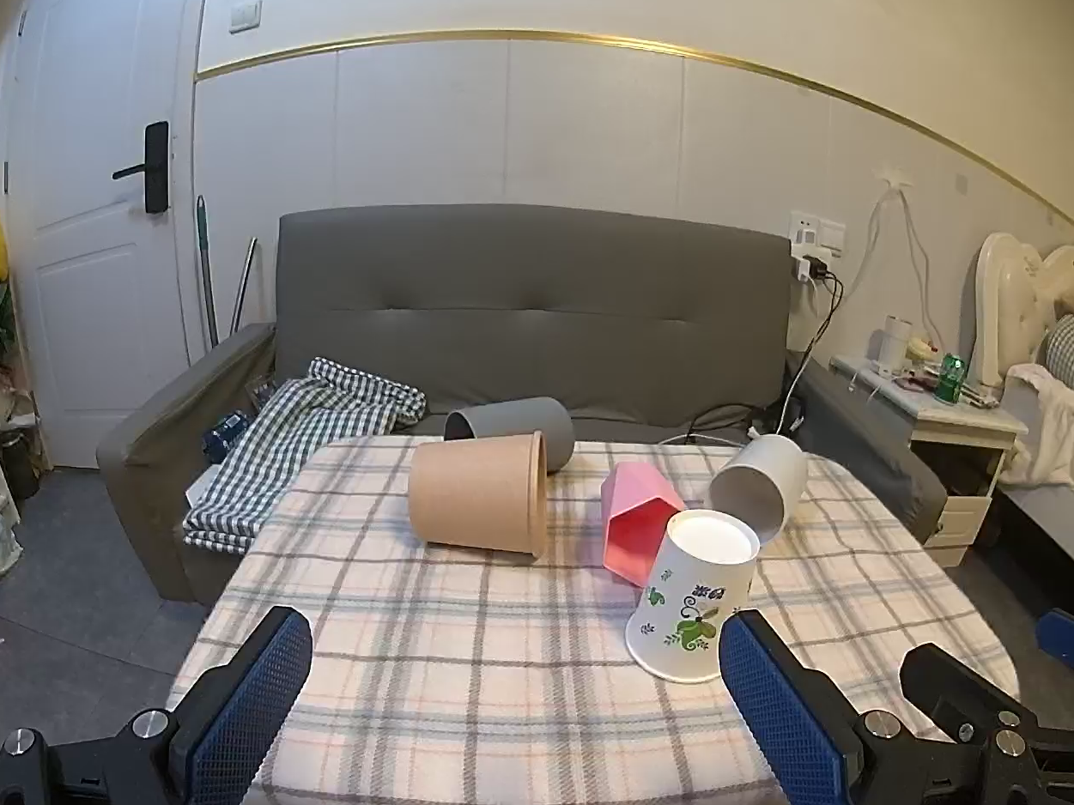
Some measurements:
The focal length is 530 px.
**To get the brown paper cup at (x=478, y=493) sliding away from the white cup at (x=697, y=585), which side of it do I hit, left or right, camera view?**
right

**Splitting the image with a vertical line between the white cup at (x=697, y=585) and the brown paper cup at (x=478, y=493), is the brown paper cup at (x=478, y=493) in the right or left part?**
left

